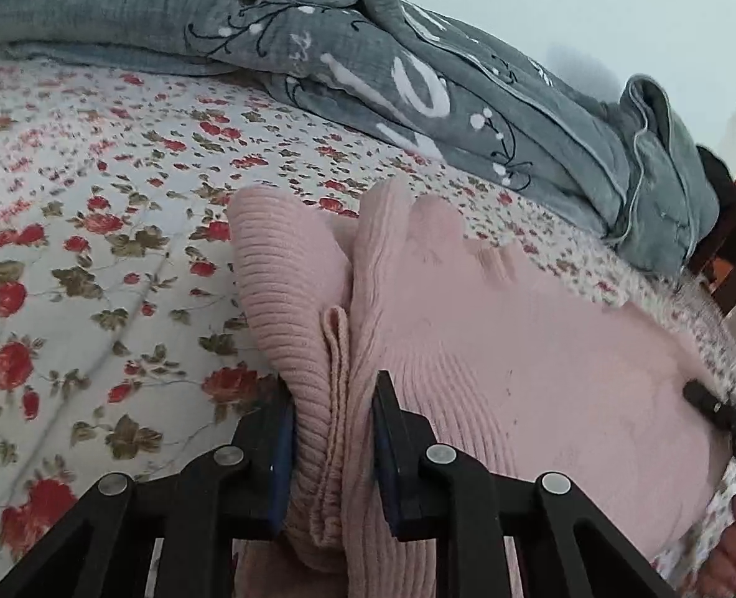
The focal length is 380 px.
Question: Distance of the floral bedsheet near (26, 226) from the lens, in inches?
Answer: 5.4

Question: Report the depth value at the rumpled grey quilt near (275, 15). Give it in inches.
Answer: 13.3

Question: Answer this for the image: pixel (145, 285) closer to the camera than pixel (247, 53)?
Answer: Yes.

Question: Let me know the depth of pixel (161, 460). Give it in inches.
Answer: 4.3

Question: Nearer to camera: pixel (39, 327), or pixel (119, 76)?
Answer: pixel (39, 327)

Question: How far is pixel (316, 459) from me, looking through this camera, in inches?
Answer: 3.7

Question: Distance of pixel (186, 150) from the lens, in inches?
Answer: 10.2

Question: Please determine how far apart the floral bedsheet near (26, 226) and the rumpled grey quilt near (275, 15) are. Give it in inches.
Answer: 14.0

